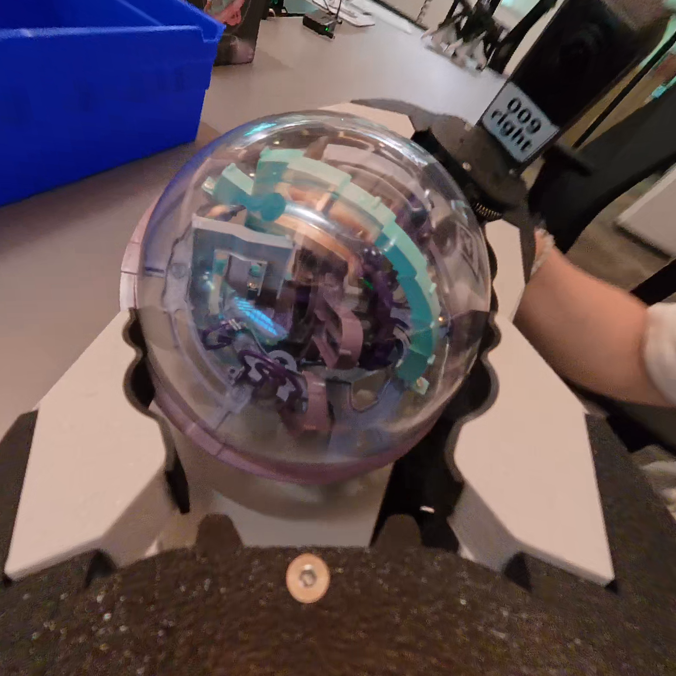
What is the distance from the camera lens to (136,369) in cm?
9.1

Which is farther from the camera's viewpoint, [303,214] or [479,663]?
[303,214]

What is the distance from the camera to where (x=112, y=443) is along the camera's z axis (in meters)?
0.07

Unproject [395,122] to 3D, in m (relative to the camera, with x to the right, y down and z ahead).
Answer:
(0.031, -0.125, 0.205)

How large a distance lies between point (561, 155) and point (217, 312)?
1.04 meters

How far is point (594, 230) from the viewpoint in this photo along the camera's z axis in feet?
10.99

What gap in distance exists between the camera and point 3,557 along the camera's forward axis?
0.169 ft

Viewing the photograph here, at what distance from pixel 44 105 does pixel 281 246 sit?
0.22 meters

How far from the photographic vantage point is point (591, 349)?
350 millimetres

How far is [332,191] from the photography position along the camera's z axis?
0.374 ft

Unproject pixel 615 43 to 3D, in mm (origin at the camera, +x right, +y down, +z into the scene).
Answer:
(122, -132, 167)

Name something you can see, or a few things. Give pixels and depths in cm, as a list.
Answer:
- blue bin (41,99): 20.0 cm
- maze ball (308,294): 11.1 cm

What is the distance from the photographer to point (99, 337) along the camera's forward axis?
10.3cm

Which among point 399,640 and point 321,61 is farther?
point 321,61

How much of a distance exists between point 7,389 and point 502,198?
28.8cm

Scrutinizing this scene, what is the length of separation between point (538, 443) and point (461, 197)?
0.09m

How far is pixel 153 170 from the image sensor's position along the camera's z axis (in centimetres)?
30.6

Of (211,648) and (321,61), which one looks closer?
(211,648)
